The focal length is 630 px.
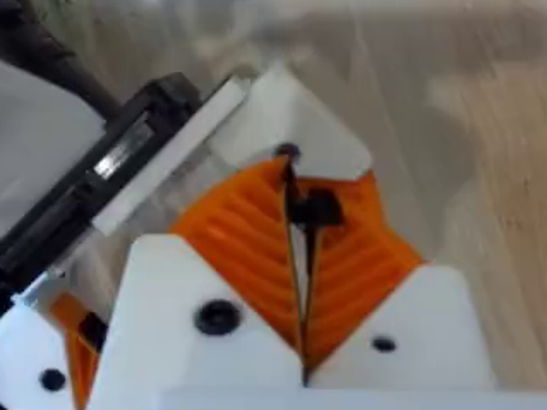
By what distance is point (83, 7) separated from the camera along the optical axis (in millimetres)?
398

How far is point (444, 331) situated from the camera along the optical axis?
14.1cm

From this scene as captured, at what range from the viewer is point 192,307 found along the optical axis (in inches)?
5.67

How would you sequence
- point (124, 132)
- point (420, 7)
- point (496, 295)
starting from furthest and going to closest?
point (496, 295) > point (420, 7) > point (124, 132)

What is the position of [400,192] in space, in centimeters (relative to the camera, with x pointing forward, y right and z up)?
(40.8, 8.3, 0.8)

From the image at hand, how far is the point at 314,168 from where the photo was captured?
232 mm

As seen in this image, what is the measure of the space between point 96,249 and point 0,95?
0.264 metres

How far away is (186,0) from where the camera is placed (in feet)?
1.277

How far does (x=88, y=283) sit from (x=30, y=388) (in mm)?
191

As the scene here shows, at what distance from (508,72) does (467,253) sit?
12.0 centimetres

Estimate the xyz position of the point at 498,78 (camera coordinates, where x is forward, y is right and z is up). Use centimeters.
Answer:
(38.0, 13.9, 7.9)

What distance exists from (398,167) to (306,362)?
0.925 ft

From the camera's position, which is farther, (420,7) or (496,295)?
(496,295)

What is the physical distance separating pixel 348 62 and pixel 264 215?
23.8cm

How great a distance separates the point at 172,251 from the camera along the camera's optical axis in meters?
0.165

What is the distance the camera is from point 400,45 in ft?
1.251

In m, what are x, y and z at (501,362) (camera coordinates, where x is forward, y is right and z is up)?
(0.432, 0.155, -0.107)

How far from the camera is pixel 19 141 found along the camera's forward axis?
0.671ft

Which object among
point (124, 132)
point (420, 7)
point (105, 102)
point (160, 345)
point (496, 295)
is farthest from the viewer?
point (496, 295)

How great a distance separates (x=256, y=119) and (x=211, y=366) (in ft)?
0.387

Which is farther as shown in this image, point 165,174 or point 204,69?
point 204,69

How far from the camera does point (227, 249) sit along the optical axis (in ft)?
0.548

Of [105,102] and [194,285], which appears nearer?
[194,285]
